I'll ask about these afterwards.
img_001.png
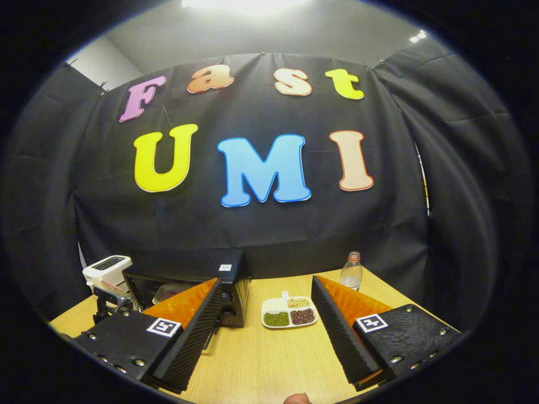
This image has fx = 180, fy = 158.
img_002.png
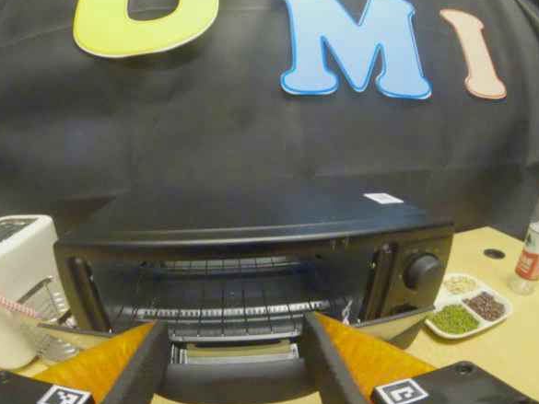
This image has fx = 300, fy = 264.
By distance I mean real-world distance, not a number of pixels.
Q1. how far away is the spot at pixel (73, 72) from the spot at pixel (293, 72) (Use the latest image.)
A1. roughly 41.7 cm

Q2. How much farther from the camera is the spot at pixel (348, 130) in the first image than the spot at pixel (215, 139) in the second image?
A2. 16.2 cm

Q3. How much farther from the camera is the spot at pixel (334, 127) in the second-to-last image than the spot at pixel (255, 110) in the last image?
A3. 15.8 cm

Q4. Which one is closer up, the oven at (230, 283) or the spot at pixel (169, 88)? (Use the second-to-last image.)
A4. the oven at (230, 283)

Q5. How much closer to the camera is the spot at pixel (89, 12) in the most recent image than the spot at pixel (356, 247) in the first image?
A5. 28.3 cm

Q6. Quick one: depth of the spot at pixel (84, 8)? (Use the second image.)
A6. roughly 38.7 cm

